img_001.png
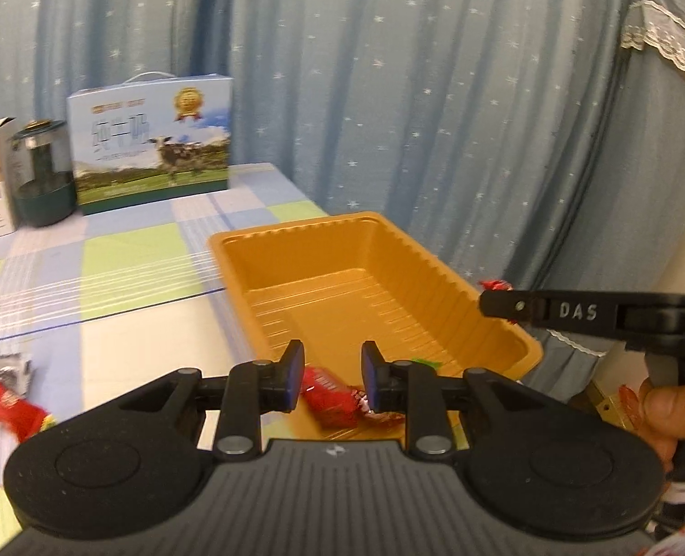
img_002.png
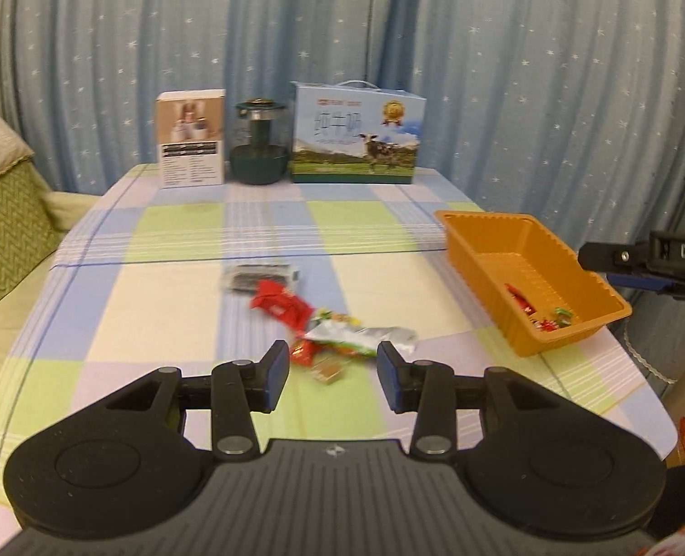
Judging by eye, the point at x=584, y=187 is 922 mm from the camera.
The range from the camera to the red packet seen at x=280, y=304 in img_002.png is 355 mm.
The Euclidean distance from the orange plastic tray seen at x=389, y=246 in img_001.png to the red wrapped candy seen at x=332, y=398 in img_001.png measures 225 mm.
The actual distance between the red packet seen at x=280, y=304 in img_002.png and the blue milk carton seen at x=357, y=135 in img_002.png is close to 441 mm.
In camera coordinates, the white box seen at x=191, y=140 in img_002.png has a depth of 561 mm.
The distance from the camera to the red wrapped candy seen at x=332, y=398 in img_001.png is 214 mm.
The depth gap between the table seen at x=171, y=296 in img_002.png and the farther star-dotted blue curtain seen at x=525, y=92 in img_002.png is 378 mm.
